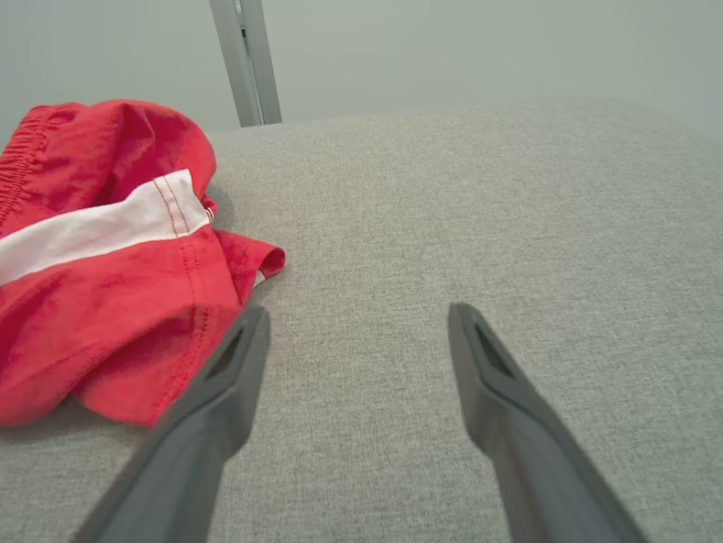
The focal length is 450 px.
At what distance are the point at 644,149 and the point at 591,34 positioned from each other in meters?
0.50

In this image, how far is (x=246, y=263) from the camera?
219 mm

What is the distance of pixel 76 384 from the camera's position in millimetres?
170

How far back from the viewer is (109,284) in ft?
0.59

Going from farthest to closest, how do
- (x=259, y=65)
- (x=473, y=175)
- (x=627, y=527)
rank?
(x=259, y=65), (x=473, y=175), (x=627, y=527)

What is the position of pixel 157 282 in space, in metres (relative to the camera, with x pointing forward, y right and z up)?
(0.187, -0.087, -0.005)

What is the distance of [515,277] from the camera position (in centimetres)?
23.2

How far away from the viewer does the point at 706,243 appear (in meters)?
0.25

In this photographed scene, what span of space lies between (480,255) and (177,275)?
154mm

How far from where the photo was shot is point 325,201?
0.961ft

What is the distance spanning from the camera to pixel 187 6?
62.8 centimetres

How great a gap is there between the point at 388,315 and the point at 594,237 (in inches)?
5.13

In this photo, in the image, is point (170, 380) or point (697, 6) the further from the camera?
point (697, 6)

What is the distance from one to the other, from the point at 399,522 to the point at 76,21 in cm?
76.5

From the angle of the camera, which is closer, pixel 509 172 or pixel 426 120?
pixel 509 172

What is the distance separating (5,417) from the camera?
168 millimetres

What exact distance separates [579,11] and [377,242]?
673 millimetres

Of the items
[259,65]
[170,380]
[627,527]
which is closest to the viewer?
[627,527]

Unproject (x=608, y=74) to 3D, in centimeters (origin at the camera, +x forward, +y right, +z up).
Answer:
(76.8, 41.1, 32.7)

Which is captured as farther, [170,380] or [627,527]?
[170,380]

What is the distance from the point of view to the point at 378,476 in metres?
0.16

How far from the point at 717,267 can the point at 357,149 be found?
0.24m

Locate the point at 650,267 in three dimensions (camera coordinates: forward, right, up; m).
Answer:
(0.237, 0.148, 0.002)
